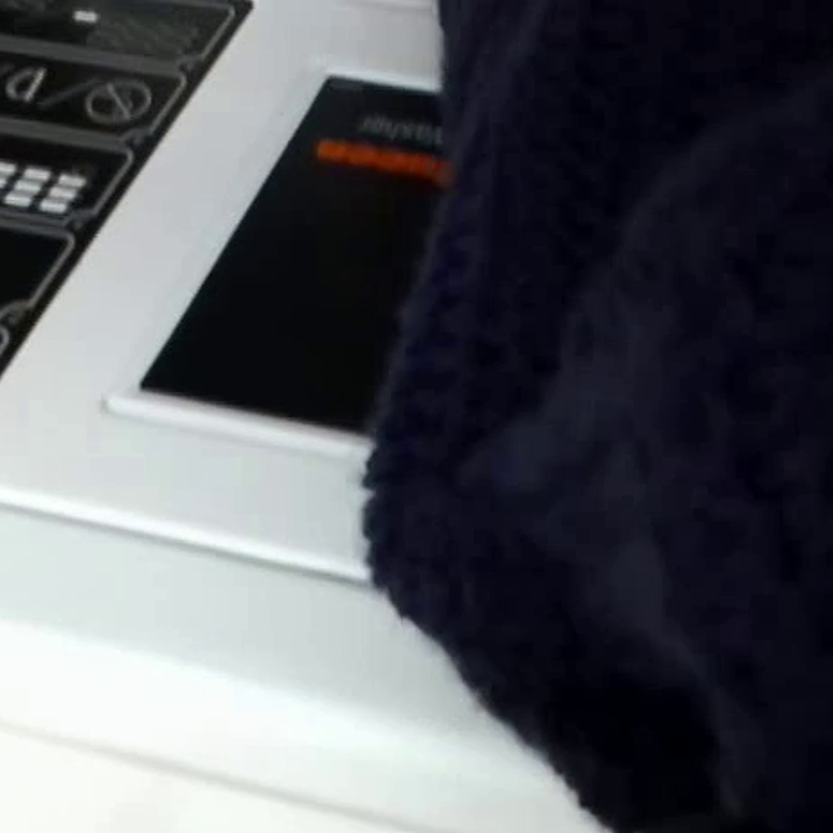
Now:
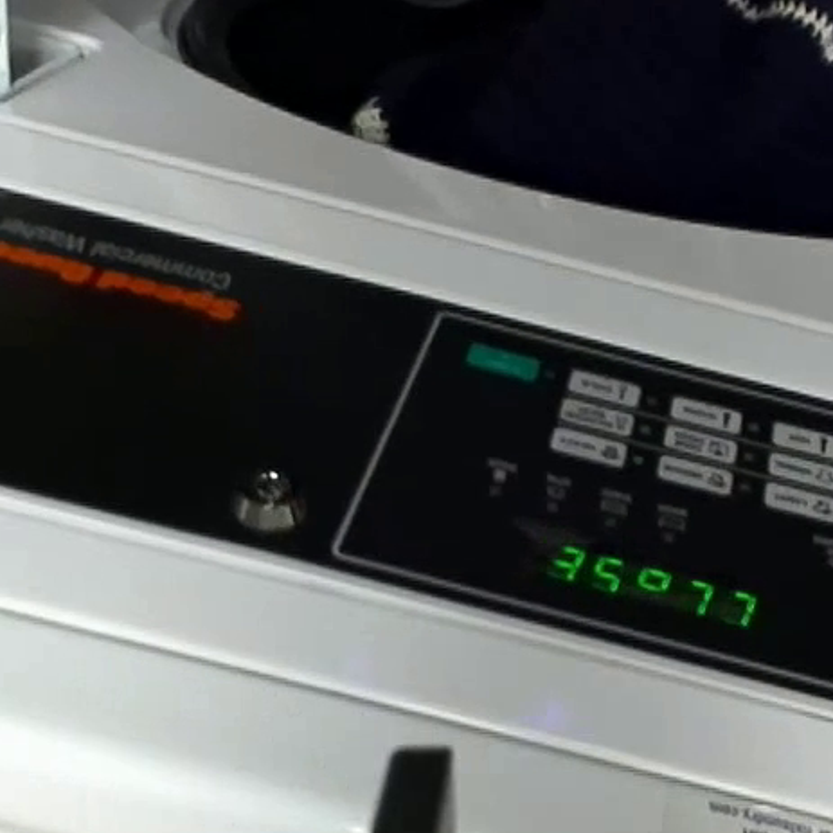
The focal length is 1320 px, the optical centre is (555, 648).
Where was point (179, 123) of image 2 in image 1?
out of view
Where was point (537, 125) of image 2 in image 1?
out of view
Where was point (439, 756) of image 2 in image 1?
moved
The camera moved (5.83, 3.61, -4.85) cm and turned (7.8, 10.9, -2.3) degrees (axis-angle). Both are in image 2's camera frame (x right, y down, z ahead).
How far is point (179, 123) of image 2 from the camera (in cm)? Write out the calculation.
Match in image 1: out of view, so can't triangulate
Depth by eye ~ 52.4 cm
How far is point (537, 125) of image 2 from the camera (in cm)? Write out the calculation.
Match in image 1: out of view, so can't triangulate
Depth by eye ~ 81.5 cm
